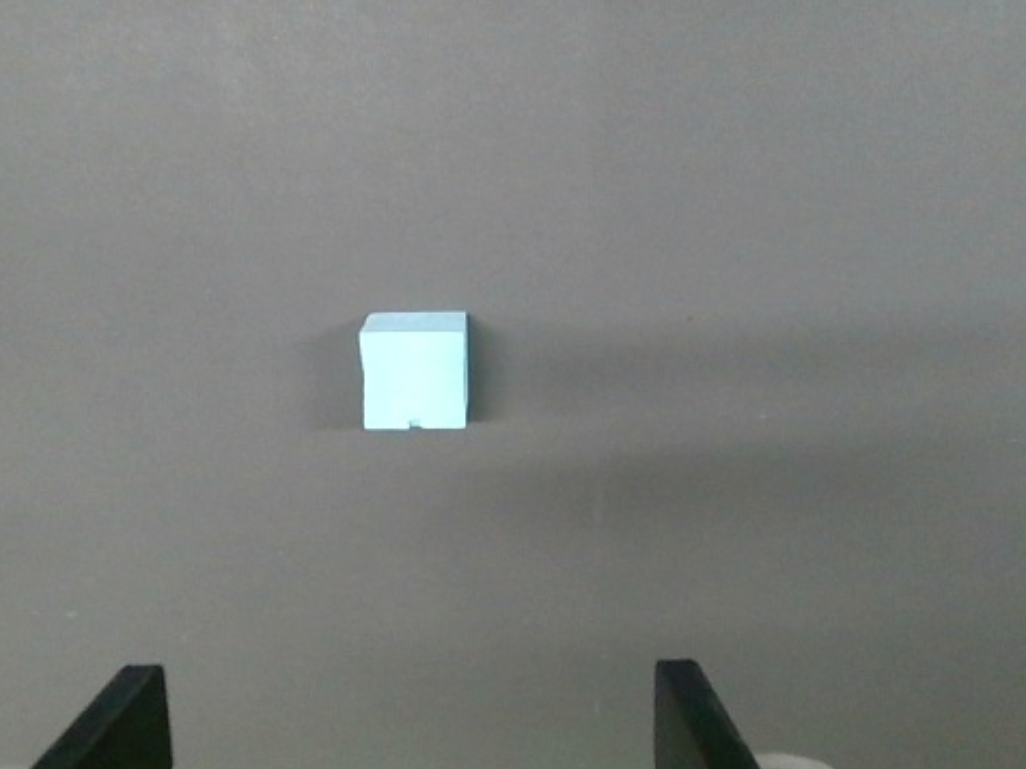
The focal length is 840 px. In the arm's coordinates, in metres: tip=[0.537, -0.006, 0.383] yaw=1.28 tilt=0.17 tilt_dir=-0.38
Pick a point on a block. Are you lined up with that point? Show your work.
Block: at (410, 350)
Going straight down, the gripper lands at: (458, 363)
Gap right in the picture ~ -0.028 m
Gap up in the picture ~ 0.008 m
Picture right, in the arm's axes = (cos(yaw), sin(yaw)) = (cos(1.28), sin(1.28)) = (0.287, 0.958)
Picture up, in the arm's axes = (-sin(yaw), cos(yaw)) = (-0.958, 0.287)
Move = gap right * picture right + gap up * picture up = -0.028 * (0.287, 0.958) + 0.008 * (-0.958, 0.287) = (-0.016, -0.025) m
Target = tip + move = (0.537, -0.006) + (-0.016, -0.025) = (0.521, -0.031) m
Distance to move = sqrt((-0.016)**2 + (-0.025)**2) = 0.030 m
Lined up (within 0.02 m)? 0.030 >= 0.02, so no
